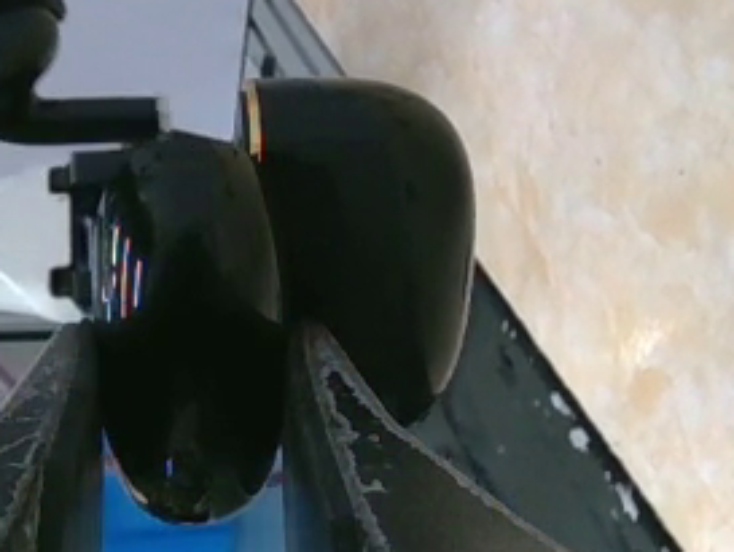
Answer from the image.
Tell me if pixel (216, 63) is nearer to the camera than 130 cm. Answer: yes
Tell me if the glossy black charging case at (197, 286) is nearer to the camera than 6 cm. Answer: no
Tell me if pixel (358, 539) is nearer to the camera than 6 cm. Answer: no
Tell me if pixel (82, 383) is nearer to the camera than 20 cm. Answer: yes
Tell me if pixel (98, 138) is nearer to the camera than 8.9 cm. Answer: no
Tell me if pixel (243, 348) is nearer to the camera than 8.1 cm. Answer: no
